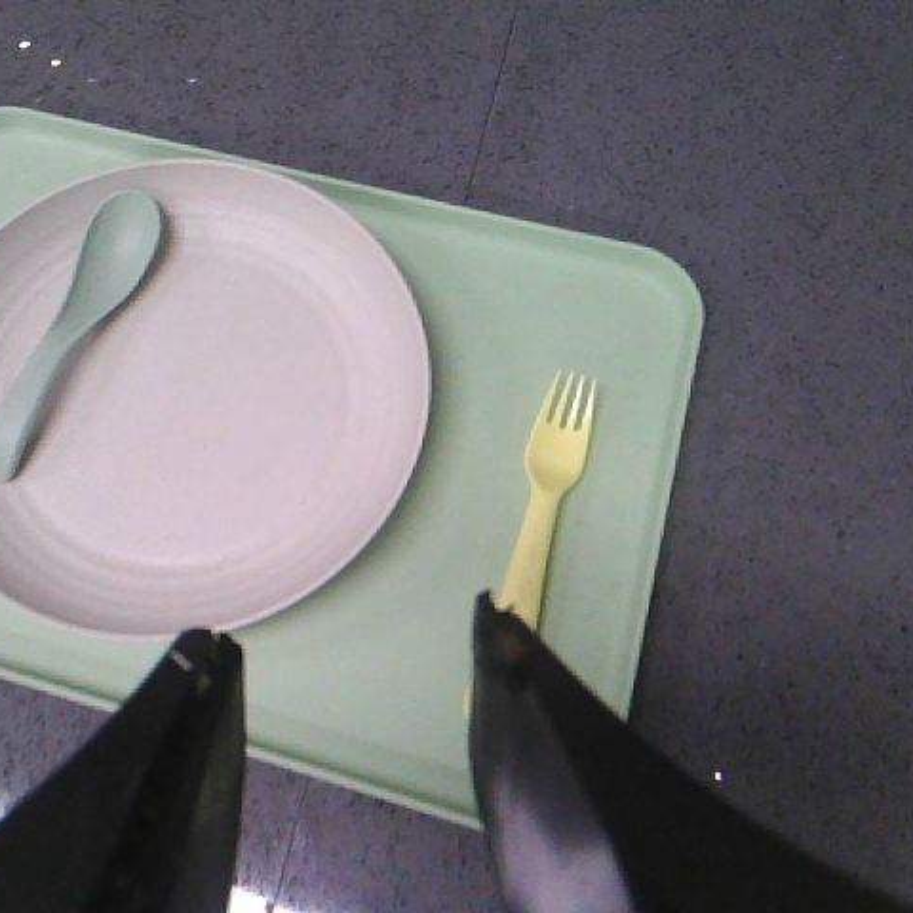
[request] If the image were rotated 180 degrees, which side would the plate at (x=229, y=446) be on, right or left?
[reply] right
[request] Would pulling the plate at (x=229, y=446) to the right bring it closer to the centre of the photo?
[reply] yes
